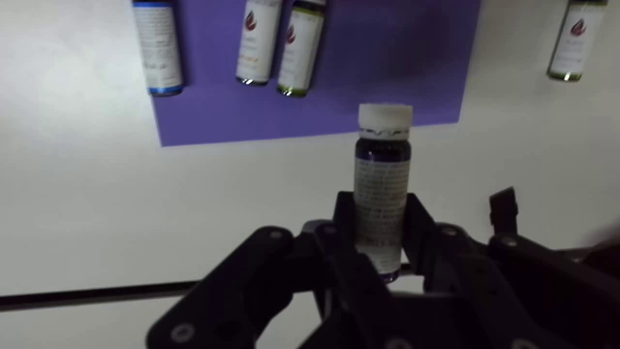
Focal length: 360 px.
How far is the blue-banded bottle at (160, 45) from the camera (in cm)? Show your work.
Physical size ≈ 2.4 cm
Edge pixels: (141, 49), (177, 43)
Apparent size = √((177 - 141)² + (49 - 43)²) = 36 px
Distance = focal length · physical size / apparent size = 360 · 2.4 / 36 = 24.0 cm
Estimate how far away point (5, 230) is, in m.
0.301
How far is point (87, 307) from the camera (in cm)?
35.1
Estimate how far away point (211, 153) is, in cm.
30.2
